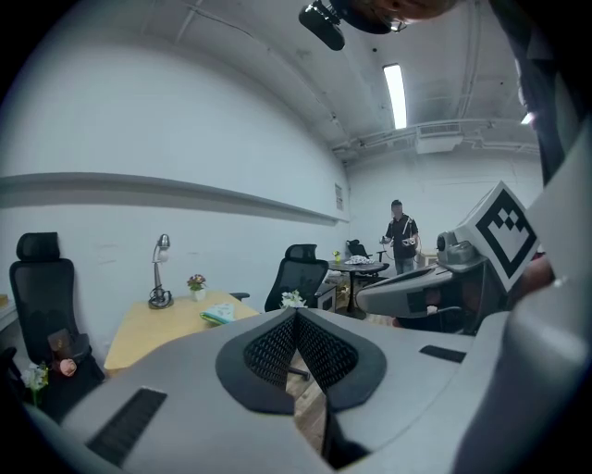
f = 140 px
Along the camera's viewing axis, the spot at x=312, y=273 is 3.5 feet out.
The spot at x=296, y=207 lies at roughly 5.8 feet from the camera.
Along the camera's viewing axis, the spot at x=268, y=144 is 4.5 feet out.
